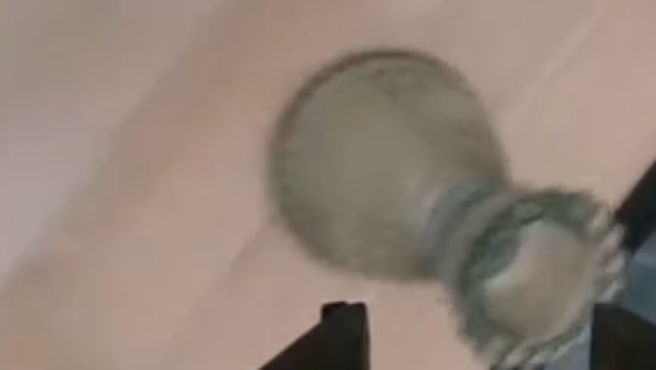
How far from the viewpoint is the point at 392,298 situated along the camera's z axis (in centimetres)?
24.8

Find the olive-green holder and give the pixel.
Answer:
[424, 197]

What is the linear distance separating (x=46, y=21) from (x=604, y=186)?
189 mm

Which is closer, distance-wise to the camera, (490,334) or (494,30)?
(490,334)

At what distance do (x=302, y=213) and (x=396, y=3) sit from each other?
0.07 metres

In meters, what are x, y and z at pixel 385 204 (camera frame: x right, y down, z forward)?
(0.016, 0.005, 0.200)

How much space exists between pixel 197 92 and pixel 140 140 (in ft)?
0.07

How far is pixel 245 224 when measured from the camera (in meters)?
0.22

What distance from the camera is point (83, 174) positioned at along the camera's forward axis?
205mm

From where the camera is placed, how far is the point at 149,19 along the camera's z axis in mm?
198

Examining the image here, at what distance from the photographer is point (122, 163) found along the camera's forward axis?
20.7 cm

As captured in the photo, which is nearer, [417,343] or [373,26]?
[373,26]

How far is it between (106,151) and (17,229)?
3.1 centimetres

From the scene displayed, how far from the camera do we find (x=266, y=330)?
23.6 centimetres

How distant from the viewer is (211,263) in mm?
224

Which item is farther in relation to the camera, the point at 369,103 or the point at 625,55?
the point at 625,55

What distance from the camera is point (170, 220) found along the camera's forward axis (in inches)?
8.50

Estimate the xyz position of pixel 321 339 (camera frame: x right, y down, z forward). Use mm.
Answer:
(-1, 19, 92)
